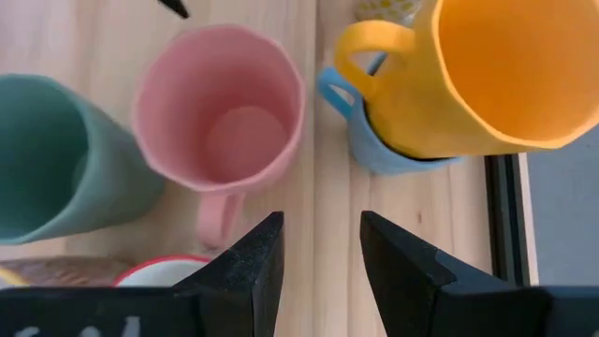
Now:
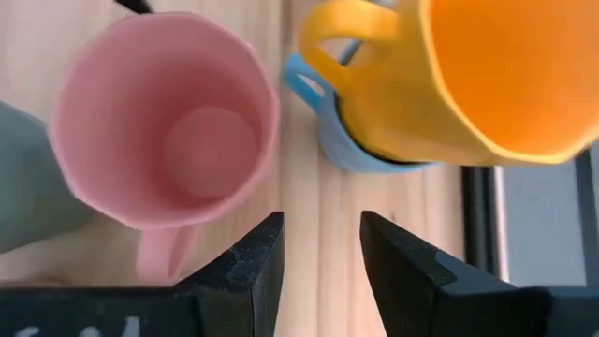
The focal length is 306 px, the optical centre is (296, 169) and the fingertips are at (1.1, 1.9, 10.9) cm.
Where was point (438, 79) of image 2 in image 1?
[448, 80]
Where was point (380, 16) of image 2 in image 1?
[400, 33]
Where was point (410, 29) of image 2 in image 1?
[424, 42]
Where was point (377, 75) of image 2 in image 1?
[398, 81]
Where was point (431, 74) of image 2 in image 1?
[442, 77]
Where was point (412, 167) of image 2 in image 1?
[436, 163]
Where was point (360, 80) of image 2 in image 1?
[385, 87]
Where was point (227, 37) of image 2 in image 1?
[268, 46]
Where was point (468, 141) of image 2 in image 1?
[476, 132]
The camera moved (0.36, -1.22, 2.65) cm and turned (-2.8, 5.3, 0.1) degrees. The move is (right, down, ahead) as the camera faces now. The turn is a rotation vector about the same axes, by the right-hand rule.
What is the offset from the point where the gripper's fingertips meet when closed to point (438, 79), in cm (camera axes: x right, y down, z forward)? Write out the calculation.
In image 1: (448, 80)
Lens distortion: small
Corrected for the turn = (448, 80) rotated by (2.8, -5.3, -0.1) degrees = (416, 67)
Shift in x = 416 - 438 = -22 px
Pixels from centre = 416 - 296 = 120 px
Depth = (focal length * move right - pixels from centre * move ahead) / shift = (306 * 0.36 - 120 * 2.65) / (-22) = (110.16 - 318) / (-22) = -207.84 / (-22) = 9.4 cm
Right of the camera = (x - centre x) * depth / focal length = (438 - 296) * 9.4 / 306 = 4.4 cm
Down from the camera = (y - centre y) * depth / focal length = (79 - 169) * 9.4 / 306 = -2.8 cm
From the fingertips = (right, down, depth) - fingertips = (4.4, -2.8, 9.4) - (1.1, 1.9, 10.9) = (3.3, -4.7, -1.5) cm
If I closed now, would that point be between the fingertips? no
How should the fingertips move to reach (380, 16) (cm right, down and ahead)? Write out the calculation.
In image 1: (400, 33)
Lens distortion: small
Corrected for the turn = (400, 33) rotated by (2.8, -5.3, -0.1) degrees = (371, 18)
Shift in x = 371 - 380 = -9 px, too small to triangulate
Depth by eye ≈ 10.6 cm
Right of the camera = (x - centre x) * depth / focal length = (380 - 296) * 10.6 / 306 = 2.9 cm
Down from the camera = (y - centre y) * depth / focal length = (16 - 169) * 10.6 / 306 = -5.3 cm
From the fingertips = (right, down, depth) - fingertips = (2.9, -5.3, 10.6) - (1.1, 1.9, 10.9) = (1.8, -7.2, -0.3) cm
If I closed now, would that point be between the fingertips? no
